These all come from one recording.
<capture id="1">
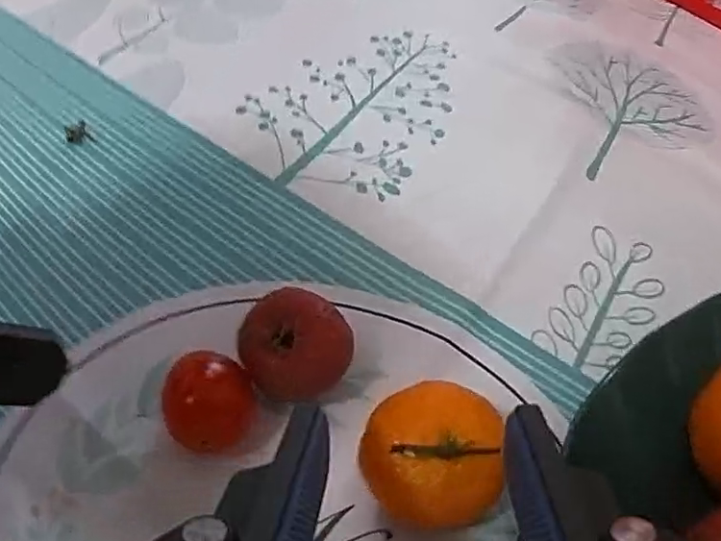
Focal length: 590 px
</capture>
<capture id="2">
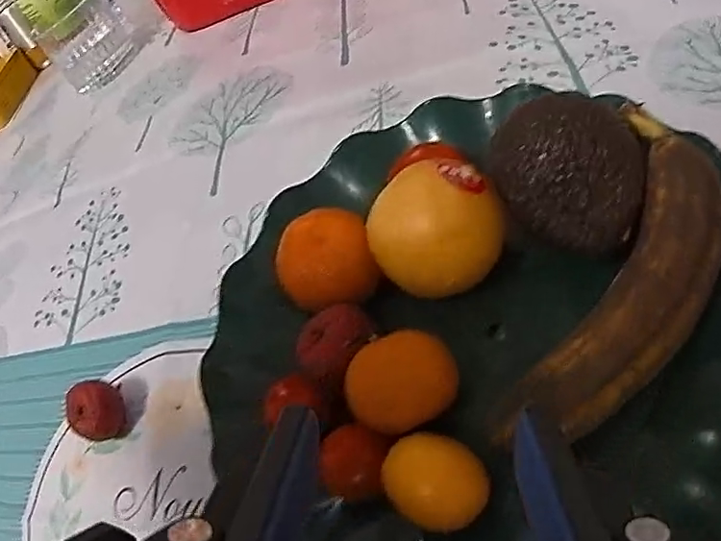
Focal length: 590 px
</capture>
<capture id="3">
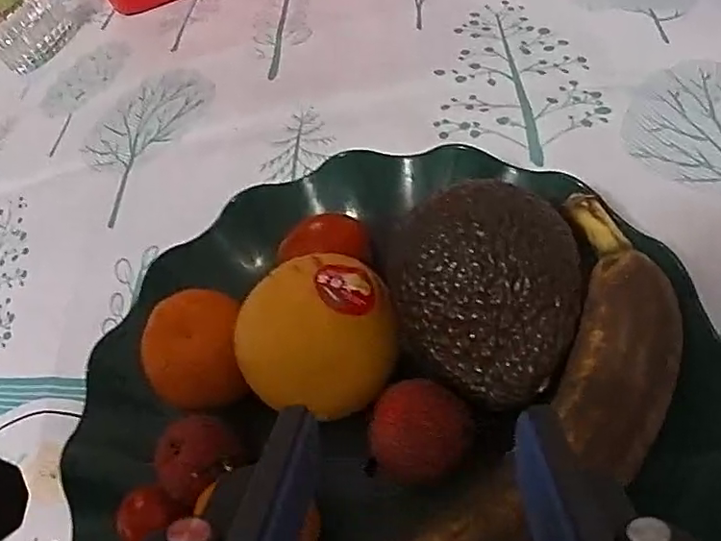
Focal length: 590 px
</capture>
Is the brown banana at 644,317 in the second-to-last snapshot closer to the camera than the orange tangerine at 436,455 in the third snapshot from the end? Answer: no
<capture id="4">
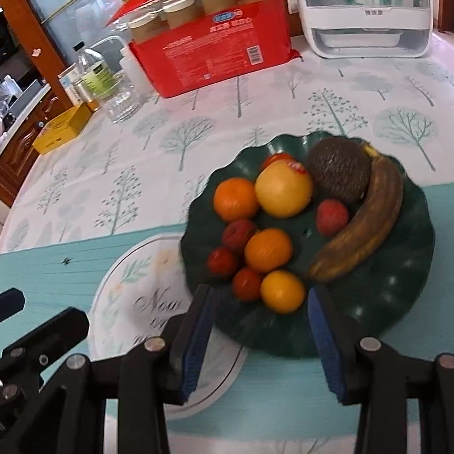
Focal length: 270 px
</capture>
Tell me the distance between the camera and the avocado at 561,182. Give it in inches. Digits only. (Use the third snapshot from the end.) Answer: 8.1
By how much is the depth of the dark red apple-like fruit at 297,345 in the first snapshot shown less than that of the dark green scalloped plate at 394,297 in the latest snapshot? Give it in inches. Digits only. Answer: 1.4
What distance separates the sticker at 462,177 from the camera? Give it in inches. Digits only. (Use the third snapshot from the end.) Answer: 8.7
